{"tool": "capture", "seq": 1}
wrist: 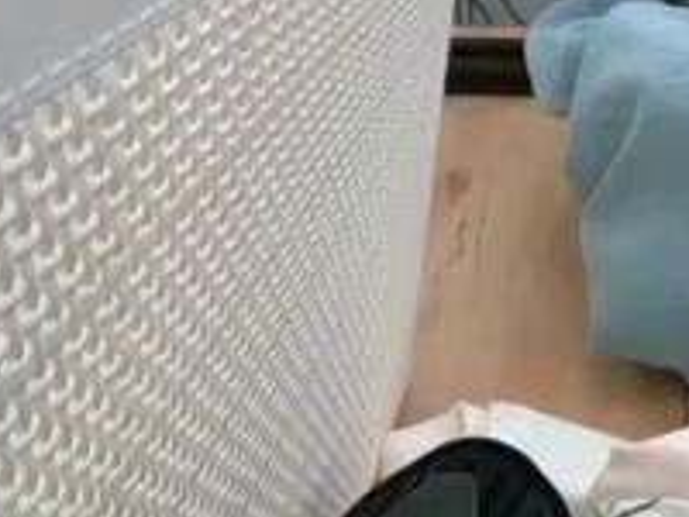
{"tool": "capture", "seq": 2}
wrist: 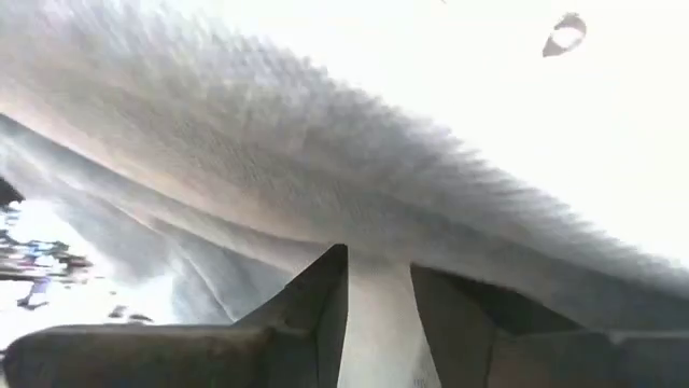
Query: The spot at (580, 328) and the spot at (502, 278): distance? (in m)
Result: 0.025 m
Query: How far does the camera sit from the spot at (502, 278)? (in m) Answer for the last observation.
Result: 0.082 m
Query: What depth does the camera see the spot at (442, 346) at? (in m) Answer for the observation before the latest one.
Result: 0.399 m
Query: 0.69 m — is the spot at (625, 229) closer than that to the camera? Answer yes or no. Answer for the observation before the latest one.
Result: yes
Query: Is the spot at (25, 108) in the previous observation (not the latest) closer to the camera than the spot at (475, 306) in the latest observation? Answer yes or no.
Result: no
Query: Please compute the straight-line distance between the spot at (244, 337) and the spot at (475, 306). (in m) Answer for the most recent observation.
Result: 0.046 m
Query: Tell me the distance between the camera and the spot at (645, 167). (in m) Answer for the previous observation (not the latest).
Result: 0.384 m
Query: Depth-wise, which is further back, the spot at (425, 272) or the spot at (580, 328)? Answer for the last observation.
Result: the spot at (425, 272)
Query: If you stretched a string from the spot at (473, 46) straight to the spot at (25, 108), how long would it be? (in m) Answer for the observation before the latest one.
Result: 0.596 m
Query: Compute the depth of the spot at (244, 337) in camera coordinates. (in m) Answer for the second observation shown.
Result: 0.035 m
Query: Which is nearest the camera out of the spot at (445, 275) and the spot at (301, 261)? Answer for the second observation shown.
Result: the spot at (445, 275)
